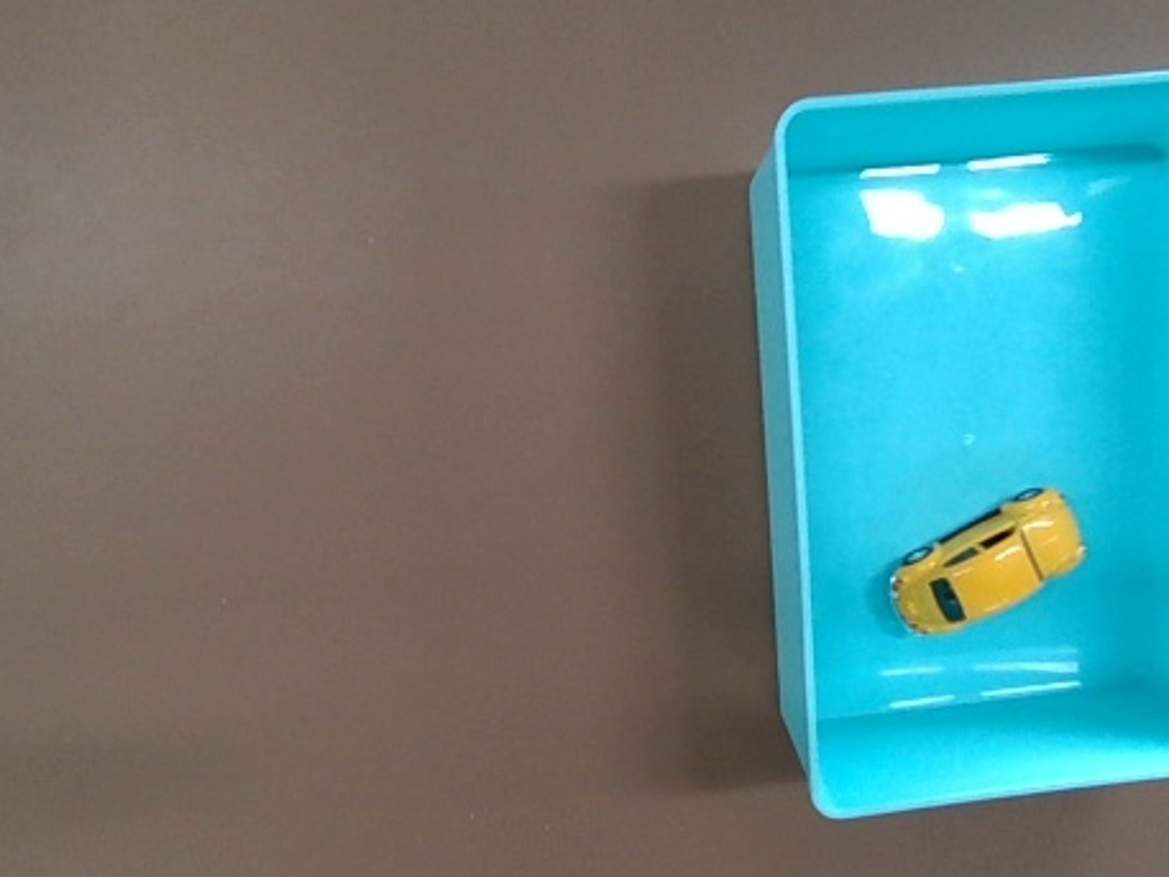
> To slide the yellow beetle car toward the centre of the photo, which side of it should I push, right or left?
right
> Which image half, right or left, should the arm drop a lid in so it is on the other side from the yellow beetle car?
left
